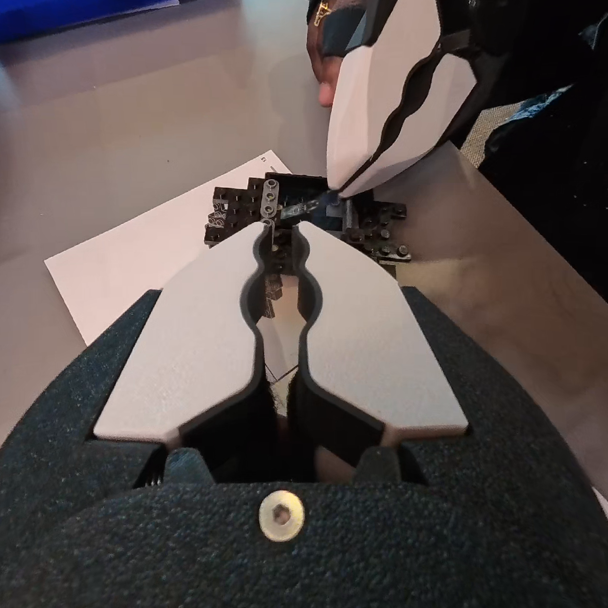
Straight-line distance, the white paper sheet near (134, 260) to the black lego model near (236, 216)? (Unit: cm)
roughly 5.3 cm
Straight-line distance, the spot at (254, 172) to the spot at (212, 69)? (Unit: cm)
roughly 9.2 cm
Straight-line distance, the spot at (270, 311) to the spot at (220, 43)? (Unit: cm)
roughly 20.1 cm
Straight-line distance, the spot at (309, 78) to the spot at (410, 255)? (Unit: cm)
roughly 14.2 cm
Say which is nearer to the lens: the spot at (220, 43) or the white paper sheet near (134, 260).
the white paper sheet near (134, 260)
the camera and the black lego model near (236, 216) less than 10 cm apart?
no
